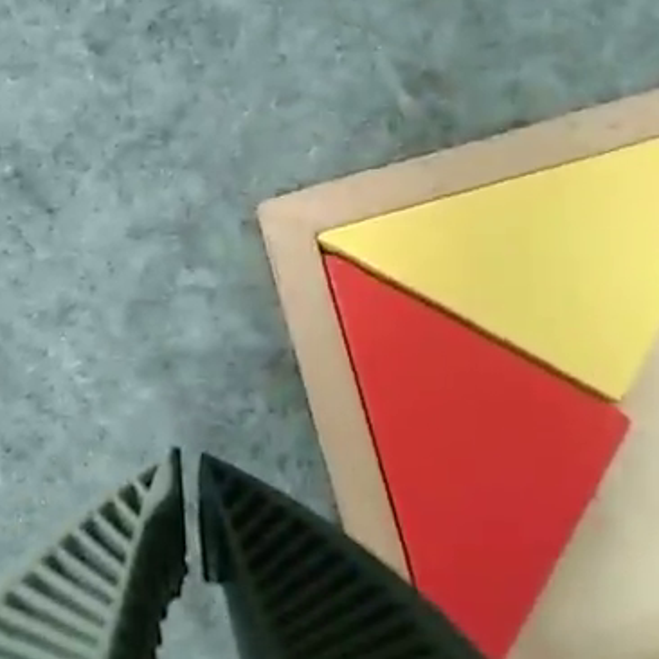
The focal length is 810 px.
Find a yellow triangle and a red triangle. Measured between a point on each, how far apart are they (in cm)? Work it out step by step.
Yellow triangle: at (568, 261), depth ≈ 16.4 cm
Red triangle: at (496, 451), depth ≈ 16.0 cm
Gap across the image ≈ 4.1 cm
Depth gap = 16.4 - 16.0 = 0.4 cm
Distance = √(gap across the image² + depth gap²) = √(4.1² + 0.4²) = 4.1 cm
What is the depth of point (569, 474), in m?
0.158
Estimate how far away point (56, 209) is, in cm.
17.7
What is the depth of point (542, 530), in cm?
15.7
